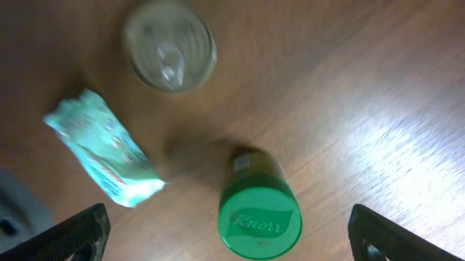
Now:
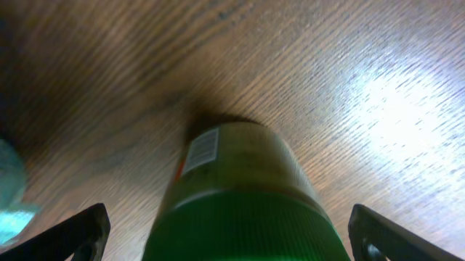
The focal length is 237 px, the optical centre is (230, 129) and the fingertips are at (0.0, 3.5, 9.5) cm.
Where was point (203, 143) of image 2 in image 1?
[241, 160]
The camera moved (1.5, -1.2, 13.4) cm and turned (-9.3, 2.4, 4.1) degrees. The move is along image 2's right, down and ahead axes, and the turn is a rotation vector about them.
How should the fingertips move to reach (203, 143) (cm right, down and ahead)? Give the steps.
Same point in image 1: (241, 160)
Lens distortion: small
Without the rotation = (241, 160) rotated by (9.3, -2.4, -4.1) degrees = (232, 121)
Disparity in x = 232 - 203 = 29 px
Pixels from centre = 232 - 230 = 2 px
Depth = (focal length * move right - pixels from centre * move ahead) / disparity = (237 * 1.5 - 2 * 13.4) / 29 = (355.5 - 26.8) / 29 = 328.7 / 29 = 11.3 cm
Right of the camera = (x - centre x) * depth / focal length = (203 - 230) * 11.3 / 237 = -1.3 cm
Down from the camera = (y - centre y) * depth / focal length = (143 - 129) * 11.3 / 237 = 0.7 cm
Offset = (right, down, depth) - fingertips = (-1.3, 0.7, 11.3) - (0.0, 3.5, 9.5) = (-1.3, -2.8, 1.8) cm
Between the fingers? no
